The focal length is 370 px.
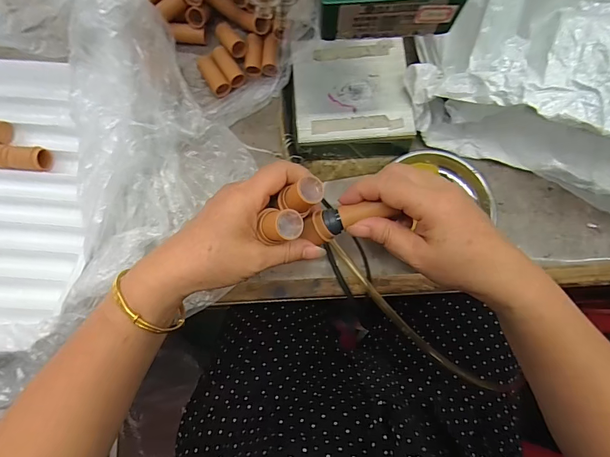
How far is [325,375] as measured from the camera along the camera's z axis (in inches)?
16.76

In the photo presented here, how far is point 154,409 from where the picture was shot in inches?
23.65

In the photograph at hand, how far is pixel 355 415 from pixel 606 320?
0.501 metres

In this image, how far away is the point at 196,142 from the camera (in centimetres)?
39.7

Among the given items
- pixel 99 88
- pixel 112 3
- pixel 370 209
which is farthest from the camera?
pixel 99 88

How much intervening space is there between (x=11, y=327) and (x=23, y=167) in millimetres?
179

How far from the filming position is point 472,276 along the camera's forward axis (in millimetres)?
247

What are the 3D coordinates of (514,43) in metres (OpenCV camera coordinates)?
(0.206, -0.182, 0.368)

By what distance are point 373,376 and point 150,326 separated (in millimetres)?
262

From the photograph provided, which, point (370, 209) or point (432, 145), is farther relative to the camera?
point (432, 145)

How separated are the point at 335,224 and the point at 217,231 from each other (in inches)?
3.53

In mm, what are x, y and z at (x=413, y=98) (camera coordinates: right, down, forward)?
(113, -135, 390)

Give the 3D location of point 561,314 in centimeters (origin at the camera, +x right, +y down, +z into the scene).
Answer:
(16.7, 5.6, 24.4)

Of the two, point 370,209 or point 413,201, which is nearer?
point 413,201

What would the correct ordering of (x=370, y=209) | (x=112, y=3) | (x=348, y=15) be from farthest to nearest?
(x=112, y=3)
(x=370, y=209)
(x=348, y=15)

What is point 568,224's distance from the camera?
0.411 meters

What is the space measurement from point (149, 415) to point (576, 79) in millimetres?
698

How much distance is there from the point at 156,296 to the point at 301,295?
0.521 ft

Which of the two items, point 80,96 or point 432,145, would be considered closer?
point 80,96

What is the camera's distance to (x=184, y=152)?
0.397m

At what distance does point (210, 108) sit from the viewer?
0.439m

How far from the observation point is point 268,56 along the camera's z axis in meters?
0.437

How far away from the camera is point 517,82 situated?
0.338 metres
